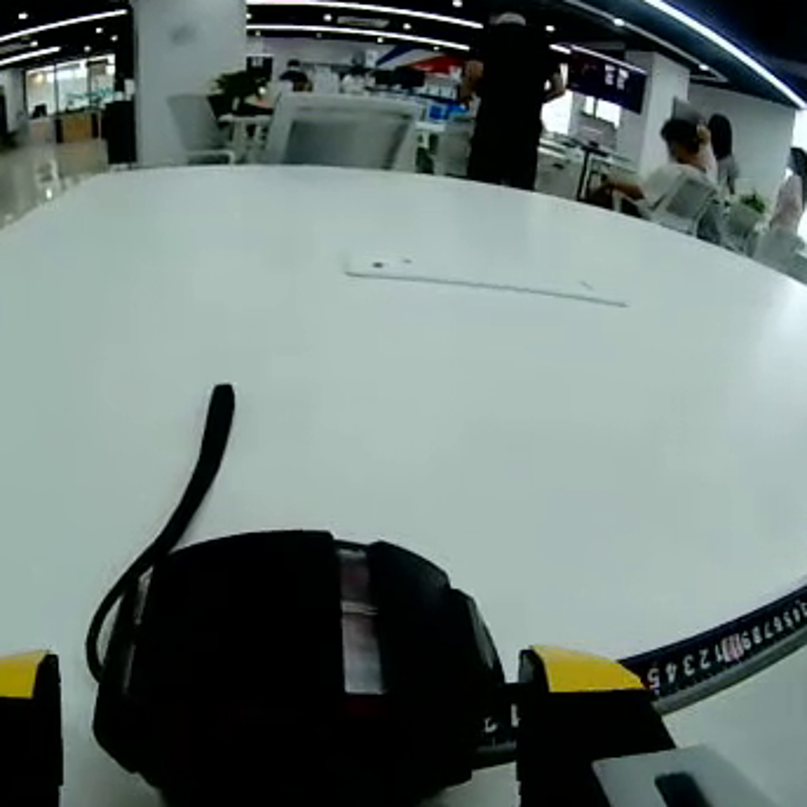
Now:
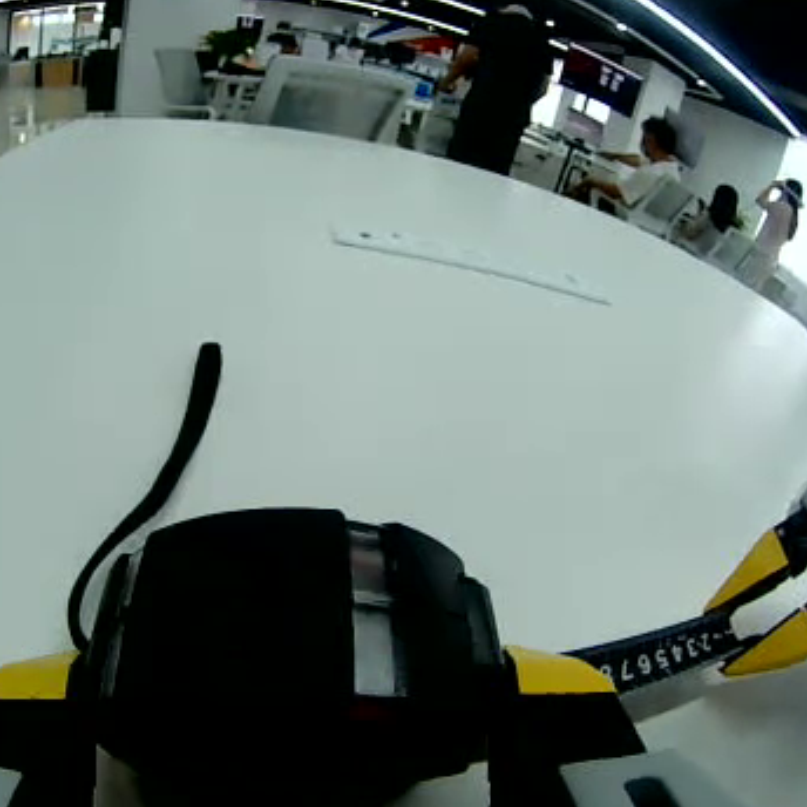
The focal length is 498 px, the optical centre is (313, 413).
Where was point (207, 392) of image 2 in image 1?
[221, 432]
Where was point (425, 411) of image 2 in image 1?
[438, 432]
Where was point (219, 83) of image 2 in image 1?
[235, 125]
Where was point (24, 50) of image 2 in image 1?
[42, 107]
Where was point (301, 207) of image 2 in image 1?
[314, 243]
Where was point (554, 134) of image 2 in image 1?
[569, 141]
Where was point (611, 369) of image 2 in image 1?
[632, 372]
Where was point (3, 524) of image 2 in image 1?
[30, 562]
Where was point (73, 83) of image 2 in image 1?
[94, 136]
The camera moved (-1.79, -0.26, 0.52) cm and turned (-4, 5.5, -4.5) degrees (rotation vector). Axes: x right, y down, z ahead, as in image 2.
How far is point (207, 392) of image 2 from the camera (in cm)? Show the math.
In image 1: (221, 432)
Lens distortion: small
Corrected for the turn = (221, 432) rotated by (4, -5.5, 4.5) degrees = (171, 388)
Disparity in x = 171 - 207 = -36 px
Pixels from centre = 171 - 313 = -142 px
Depth = (focal length * move right - pixels from centre * move ahead) / disparity = (498 * (-1.79) - (-142) * 0.52) / (-36) = (-891.42 - (-73.84)) / (-36) = -817.58 / (-36) = 22.7 cm
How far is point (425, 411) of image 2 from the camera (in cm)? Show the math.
In image 1: (438, 432)
Lens distortion: small
Corrected for the turn = (438, 432) rotated by (4, -5.5, 4.5) degrees = (388, 405)
Disparity in x = 388 - 425 = -37 px
Pixels from centre = 388 - 313 = 75 px
Depth = (focal length * move right - pixels from centre * move ahead) / disparity = (498 * (-1.79) - 75 * 0.52) / (-37) = (-891.42 - 39) / (-37) = -930.42 / (-37) = 25.1 cm
